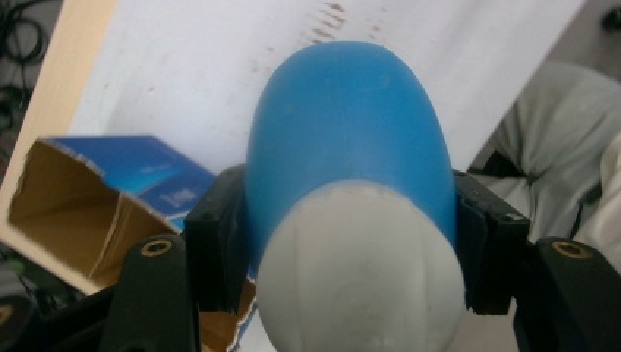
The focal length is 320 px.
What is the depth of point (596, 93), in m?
0.453
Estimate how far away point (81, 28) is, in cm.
43.5
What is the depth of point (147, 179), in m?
0.324
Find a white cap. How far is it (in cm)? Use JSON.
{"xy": [361, 279], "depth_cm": 5.7}
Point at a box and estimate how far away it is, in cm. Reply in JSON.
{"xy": [101, 209], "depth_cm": 40.0}
